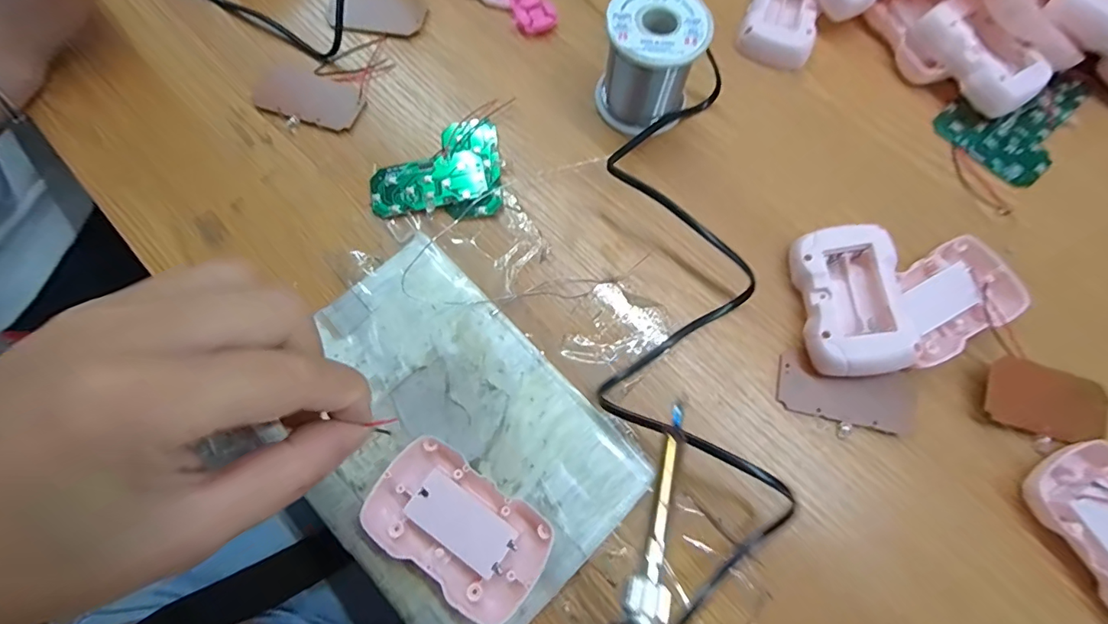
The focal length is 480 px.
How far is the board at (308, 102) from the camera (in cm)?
33.9
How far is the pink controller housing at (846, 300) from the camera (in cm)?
27.7
